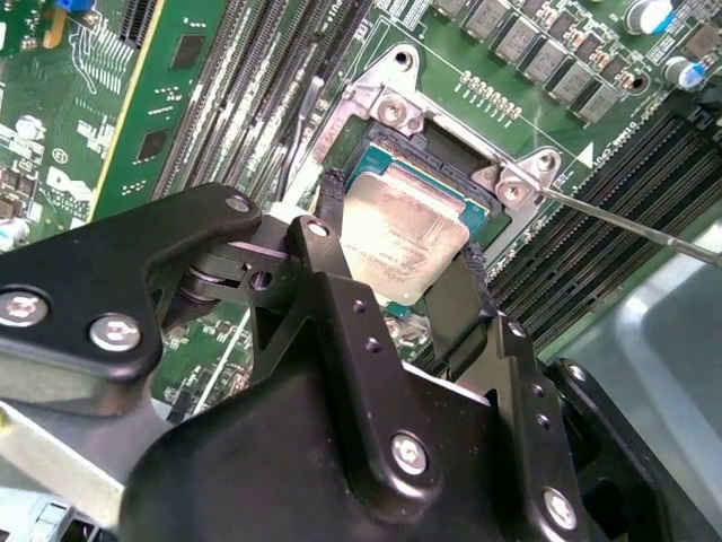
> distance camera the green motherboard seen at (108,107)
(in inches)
6
